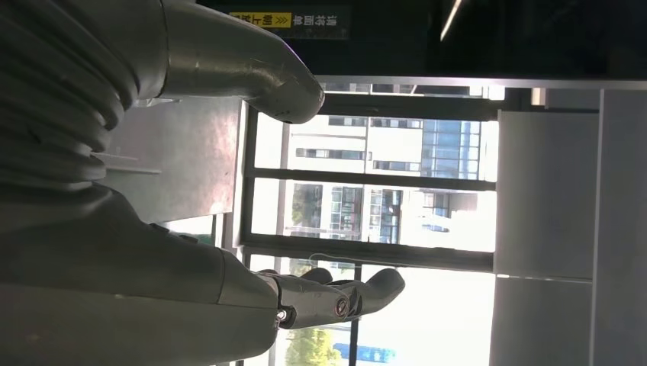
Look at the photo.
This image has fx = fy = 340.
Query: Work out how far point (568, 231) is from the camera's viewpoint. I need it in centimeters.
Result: 220.8
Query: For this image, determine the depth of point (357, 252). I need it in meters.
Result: 2.608
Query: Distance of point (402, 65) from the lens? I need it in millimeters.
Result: 431
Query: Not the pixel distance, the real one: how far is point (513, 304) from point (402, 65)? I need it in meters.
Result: 2.390
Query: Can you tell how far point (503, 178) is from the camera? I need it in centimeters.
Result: 227.8
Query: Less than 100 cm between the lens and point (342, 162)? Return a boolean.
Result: false
